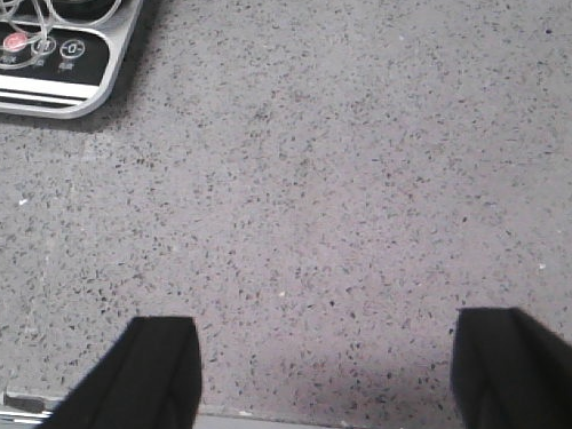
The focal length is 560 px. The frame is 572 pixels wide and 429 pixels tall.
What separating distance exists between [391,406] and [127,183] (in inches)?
6.18

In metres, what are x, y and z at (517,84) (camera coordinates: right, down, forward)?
(0.123, -0.069, 0.294)

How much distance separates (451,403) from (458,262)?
0.199 ft

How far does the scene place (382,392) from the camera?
0.23m

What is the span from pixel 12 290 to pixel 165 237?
67mm

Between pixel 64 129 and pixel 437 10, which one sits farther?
pixel 437 10

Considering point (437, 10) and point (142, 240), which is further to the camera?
point (437, 10)

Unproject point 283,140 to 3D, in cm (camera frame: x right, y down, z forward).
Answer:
(-0.1, -3.7, 28.3)

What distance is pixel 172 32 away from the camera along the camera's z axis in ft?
1.03

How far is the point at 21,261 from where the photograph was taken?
0.849 ft

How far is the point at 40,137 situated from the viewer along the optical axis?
28.7 centimetres

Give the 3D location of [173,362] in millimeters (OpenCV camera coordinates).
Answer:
(-18, 24, 94)

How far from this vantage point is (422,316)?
24.1 cm

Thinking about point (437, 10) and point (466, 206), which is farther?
point (437, 10)

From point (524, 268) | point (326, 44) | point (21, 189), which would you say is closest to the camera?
point (524, 268)

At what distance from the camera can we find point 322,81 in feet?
0.98

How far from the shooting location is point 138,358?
0.311 ft

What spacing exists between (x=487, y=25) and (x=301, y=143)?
0.13 meters

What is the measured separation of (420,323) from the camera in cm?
24.0

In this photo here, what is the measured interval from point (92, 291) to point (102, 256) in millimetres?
16

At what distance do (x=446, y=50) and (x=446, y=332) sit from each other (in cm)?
15.7

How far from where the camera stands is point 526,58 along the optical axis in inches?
11.86

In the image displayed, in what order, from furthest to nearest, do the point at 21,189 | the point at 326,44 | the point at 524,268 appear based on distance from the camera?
the point at 326,44 > the point at 21,189 > the point at 524,268
